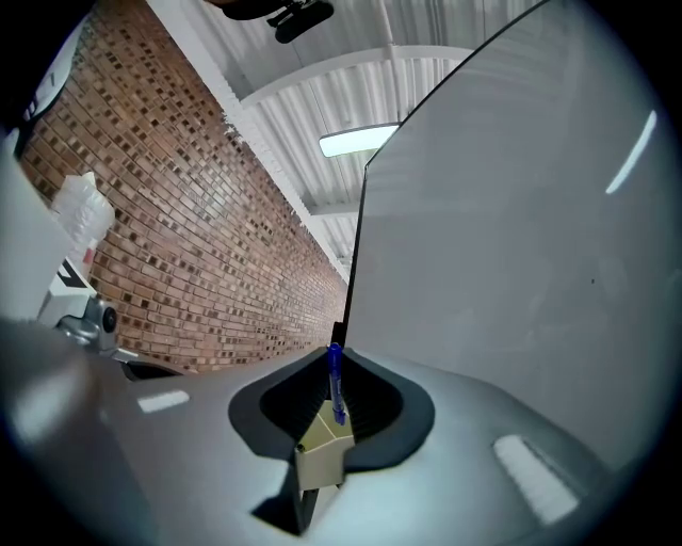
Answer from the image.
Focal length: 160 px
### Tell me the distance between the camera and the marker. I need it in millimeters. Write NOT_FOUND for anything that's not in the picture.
98 mm

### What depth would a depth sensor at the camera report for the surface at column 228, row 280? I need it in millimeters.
1133 mm

